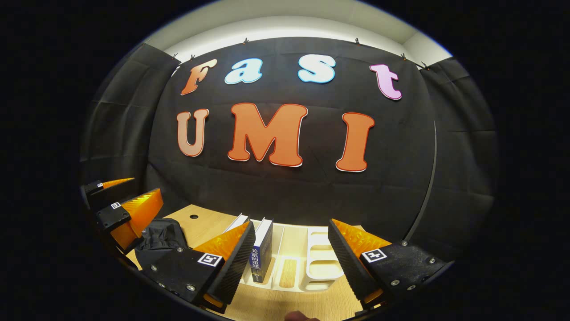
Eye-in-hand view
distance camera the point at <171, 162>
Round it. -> Depth: 0.74 m.
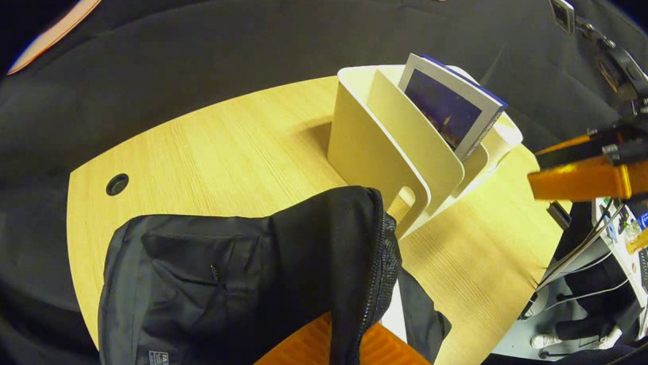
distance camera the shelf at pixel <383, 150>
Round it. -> Depth: 0.30 m.
